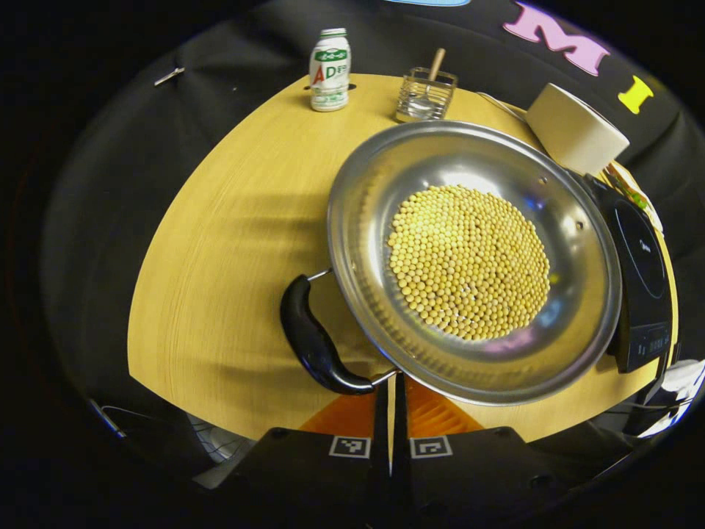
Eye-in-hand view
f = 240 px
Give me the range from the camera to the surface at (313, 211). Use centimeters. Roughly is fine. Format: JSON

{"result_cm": 23}

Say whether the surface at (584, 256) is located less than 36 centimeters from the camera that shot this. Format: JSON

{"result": true}

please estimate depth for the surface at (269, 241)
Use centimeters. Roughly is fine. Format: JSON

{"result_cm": 22}

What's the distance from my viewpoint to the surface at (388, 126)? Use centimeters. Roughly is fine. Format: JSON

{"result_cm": 30}

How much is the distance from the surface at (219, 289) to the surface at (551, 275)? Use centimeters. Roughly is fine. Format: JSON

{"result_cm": 34}

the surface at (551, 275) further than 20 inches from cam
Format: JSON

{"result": false}

